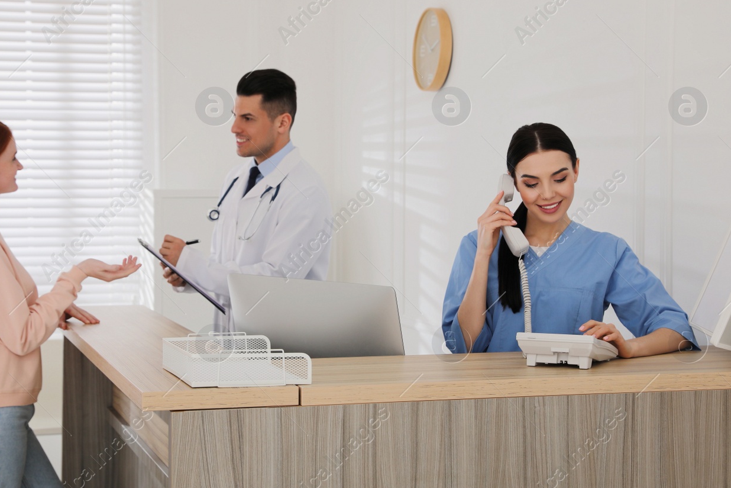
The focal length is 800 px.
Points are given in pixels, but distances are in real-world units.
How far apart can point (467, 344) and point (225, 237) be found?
1.34 metres

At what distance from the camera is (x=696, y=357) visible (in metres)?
1.85

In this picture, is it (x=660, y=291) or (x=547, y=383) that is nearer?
(x=547, y=383)

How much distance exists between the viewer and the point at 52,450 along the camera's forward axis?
4.33 metres

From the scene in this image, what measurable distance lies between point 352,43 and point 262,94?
1.93m

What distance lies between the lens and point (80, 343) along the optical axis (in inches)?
87.7

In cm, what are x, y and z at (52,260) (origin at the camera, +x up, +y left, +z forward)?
(-10, 185, 469)

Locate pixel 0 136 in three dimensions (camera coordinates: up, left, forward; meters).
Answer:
(0.30, 1.03, 2.21)

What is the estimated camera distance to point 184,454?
1.38m

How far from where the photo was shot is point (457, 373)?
162 centimetres

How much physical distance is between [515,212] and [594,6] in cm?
85

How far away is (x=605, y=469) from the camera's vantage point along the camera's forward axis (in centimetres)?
162

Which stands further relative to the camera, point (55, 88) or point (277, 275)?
point (55, 88)

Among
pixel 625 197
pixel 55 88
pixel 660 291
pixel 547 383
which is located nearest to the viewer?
pixel 547 383

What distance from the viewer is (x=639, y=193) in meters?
2.41

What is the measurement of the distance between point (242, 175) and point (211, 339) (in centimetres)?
164

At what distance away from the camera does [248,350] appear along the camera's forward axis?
152cm

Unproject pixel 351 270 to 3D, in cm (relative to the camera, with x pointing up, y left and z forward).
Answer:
(-17, 9, 494)

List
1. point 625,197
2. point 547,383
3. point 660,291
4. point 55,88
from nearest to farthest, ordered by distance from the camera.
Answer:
point 547,383 < point 660,291 < point 625,197 < point 55,88

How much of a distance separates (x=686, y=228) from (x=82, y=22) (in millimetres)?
3755

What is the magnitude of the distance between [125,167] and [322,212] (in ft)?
7.79

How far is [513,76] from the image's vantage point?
3028 millimetres

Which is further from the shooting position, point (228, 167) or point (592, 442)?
point (228, 167)
